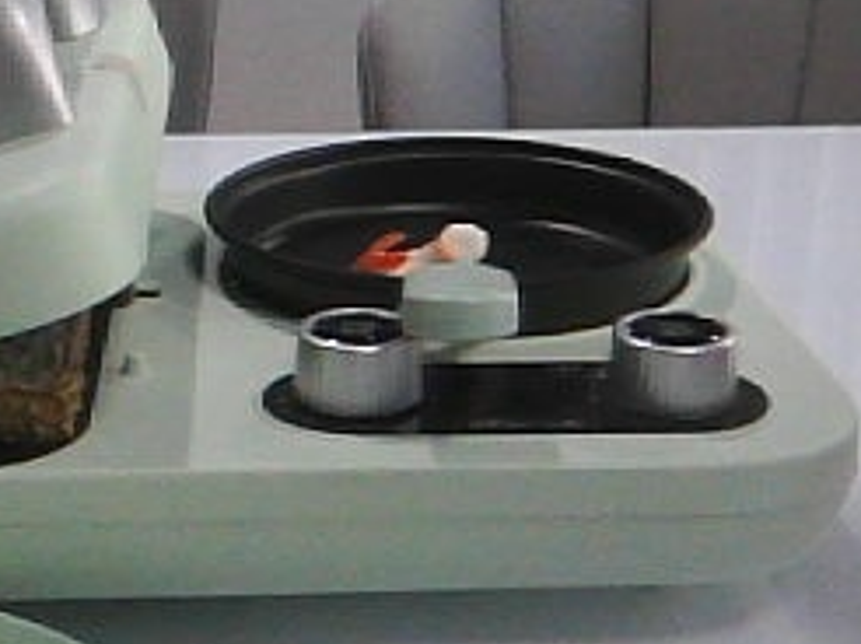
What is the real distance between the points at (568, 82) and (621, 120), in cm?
6.0
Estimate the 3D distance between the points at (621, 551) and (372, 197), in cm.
24.5
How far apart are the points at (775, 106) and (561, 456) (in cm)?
104.3
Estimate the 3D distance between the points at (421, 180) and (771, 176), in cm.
33.4
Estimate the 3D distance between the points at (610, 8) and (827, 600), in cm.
101.3
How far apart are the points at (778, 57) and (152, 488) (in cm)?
110.0
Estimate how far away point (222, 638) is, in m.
0.472
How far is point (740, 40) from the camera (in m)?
1.389
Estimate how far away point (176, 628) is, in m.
0.477
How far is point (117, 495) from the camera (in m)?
0.424
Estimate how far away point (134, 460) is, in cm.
43.1
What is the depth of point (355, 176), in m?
0.634
